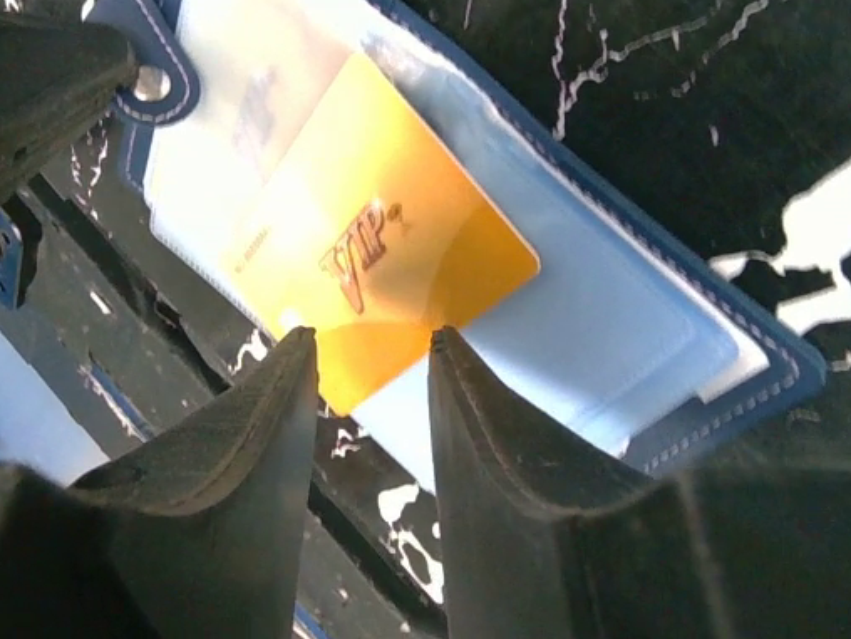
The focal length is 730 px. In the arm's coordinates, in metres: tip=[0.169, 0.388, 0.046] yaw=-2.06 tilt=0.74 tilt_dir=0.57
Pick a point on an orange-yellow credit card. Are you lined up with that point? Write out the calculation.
Orange-yellow credit card: pixel (376, 255)
Going straight down, the gripper lands at: (391, 294)
Offset right in the picture ~ -0.004 m
Offset up in the picture ~ 0.008 m
Picture right, in the arm's axes = (cos(yaw), sin(yaw)) = (cos(-2.06), sin(-2.06)) = (-0.470, -0.883)
Picture up, in the arm's axes = (-sin(yaw), cos(yaw)) = (0.883, -0.470)
Move = offset right * picture right + offset up * picture up = -0.004 * (-0.470, -0.883) + 0.008 * (0.883, -0.470) = (0.009, 0.000) m
New position = tip + move = (0.169, 0.388) + (0.009, 0.000) = (0.178, 0.388) m
Distance to move = sqrt(0.009**2 + 0.000**2) = 0.009 m
Lined up (within 0.02 m)? 0.009 < 0.02, so yes
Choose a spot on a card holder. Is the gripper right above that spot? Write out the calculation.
Card holder: pixel (627, 331)
Going straight down, the gripper lands at: (391, 294)
Offset right in the picture ~ 0.049 m
Offset up in the picture ~ 0.007 m (measured in the arm's xy plane; from this camera angle, the point appears below the landing spot)
Picture right, in the arm's axes = (cos(yaw), sin(yaw)) = (cos(-2.06), sin(-2.06)) = (-0.470, -0.883)
Picture up, in the arm's axes = (-sin(yaw), cos(yaw)) = (0.883, -0.470)
Move = offset right * picture right + offset up * picture up = 0.049 * (-0.470, -0.883) + 0.007 * (0.883, -0.470) = (-0.017, -0.047) m
New position = tip + move = (0.169, 0.388) + (-0.017, -0.047) = (0.152, 0.341) m
Distance to move = sqrt((-0.017)**2 + (-0.047)**2) = 0.050 m
Lined up (within 0.02 m)? 0.050 >= 0.02, so no
